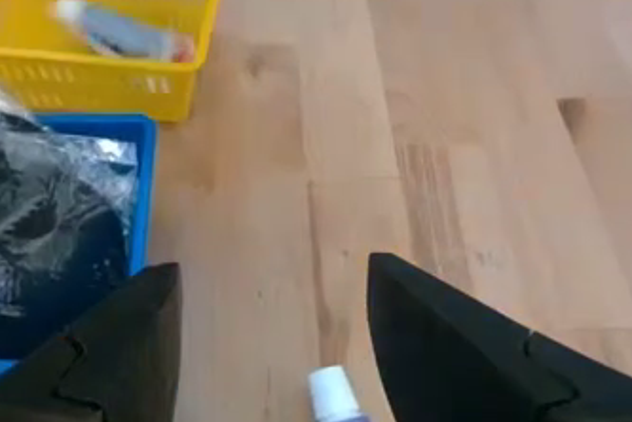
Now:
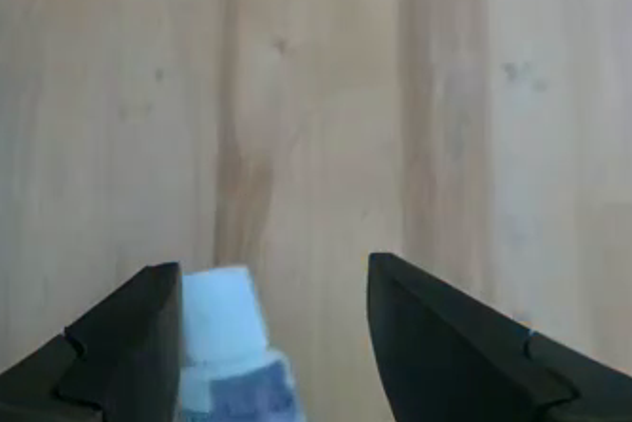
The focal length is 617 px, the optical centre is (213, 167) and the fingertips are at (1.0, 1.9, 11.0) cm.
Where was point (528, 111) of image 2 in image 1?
[496, 280]
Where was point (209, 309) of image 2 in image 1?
[324, 388]
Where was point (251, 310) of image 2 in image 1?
[346, 388]
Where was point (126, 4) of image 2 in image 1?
[256, 237]
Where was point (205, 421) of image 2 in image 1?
out of view
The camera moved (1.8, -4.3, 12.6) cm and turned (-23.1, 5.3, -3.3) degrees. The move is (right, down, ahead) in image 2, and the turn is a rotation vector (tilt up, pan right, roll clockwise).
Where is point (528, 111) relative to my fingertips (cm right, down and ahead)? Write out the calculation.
Match in image 1: (496, 280)
Lens distortion: small
With the camera's turn undone = (496, 280) rotated by (23.1, -5.3, 3.3) degrees = (430, 42)
Disparity in x = 430 − 528 = -98 px
Pixels from centre = 430 − 213 = 217 px
Depth = (focal length × move right − pixels from centre × move ahead) ÷ disparity = (617 × 1.8 − 217 × 12.6) ÷ (-98) = (1110.6 − 2734.2) ÷ (-98) = -1623.6 ÷ (-98) = 16.6 cm
Right of the camera = (x − centre x) × depth ÷ focal length = (528 − 213) × 16.6 ÷ 617 = 8.5 cm
Down from the camera = (y − centre y) × depth ÷ focal length = (111 − 167) × 16.6 ÷ 617 = -1.5 cm
From the fingertips = (right, down, depth) − fingertips = (8.5, -1.5, 16.6) − (1.0, 1.9, 11.0) = (7.5, -3.4, 5.6) cm
If I closed now, would that point be between the fingertips? no
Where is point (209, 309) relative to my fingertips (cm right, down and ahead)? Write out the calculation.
Match in image 1: (324, 388)
Lens distortion: small
With the camera's turn undone = (324, 388) rotated by (23.1, -5.3, 3.3) degrees = (255, 133)
Disparity in y = 133 − 309 = -176 px
Pixels from centre = 133 − 167 = -34 px
Depth = (focal length × move down − pixels from centre × move ahead) ÷ disparity = (617 × (-4.3) − (-34) × 12.6) ÷ (-176) = (-2653.1 − (-428.4)) ÷ (-176) = -2224.7 ÷ (-176) = 12.6 cm
Right of the camera = (x − centre x) × depth ÷ focal length = (209 − 213) × 12.6 ÷ 617 = -0.1 cm
Down from the camera = (y − centre y) × depth ÷ focal length = (309 − 167) × 12.6 ÷ 617 = 2.9 cm
From the fingertips = (right, down, depth) − fingertips = (-0.1, 2.9, 12.6) − (1.0, 1.9, 11.0) = (-1.1, 1.0, 1.6) cm
If I closed now, would that point be between the fingertips? maybe
